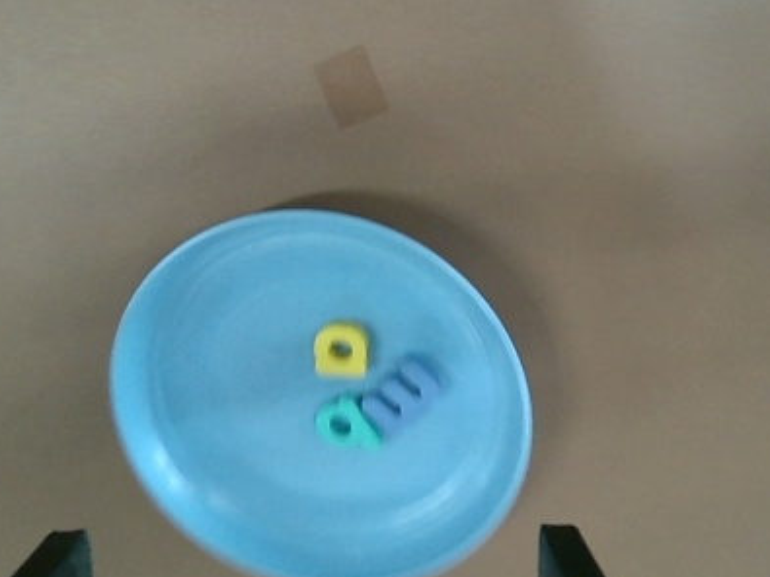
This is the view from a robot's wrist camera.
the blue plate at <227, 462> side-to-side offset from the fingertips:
6.1 centimeters left
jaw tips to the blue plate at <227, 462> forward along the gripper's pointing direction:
21.6 centimeters
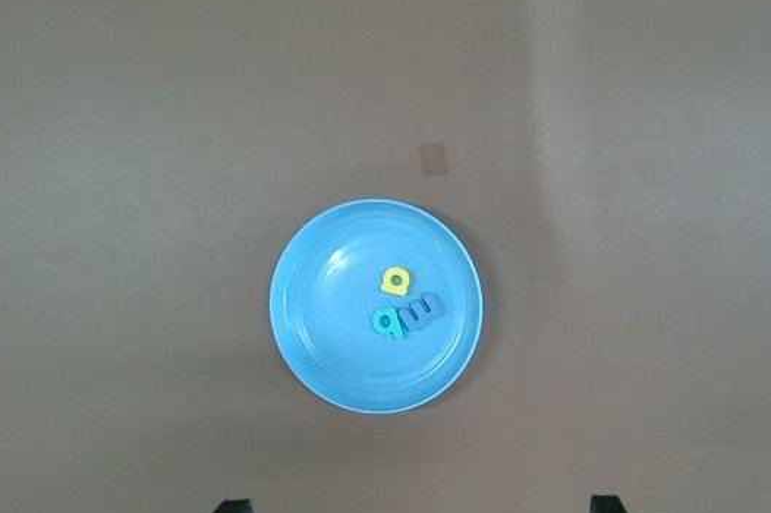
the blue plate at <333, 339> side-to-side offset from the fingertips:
11.2 centimeters left
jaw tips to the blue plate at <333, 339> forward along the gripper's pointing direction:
38.1 centimeters
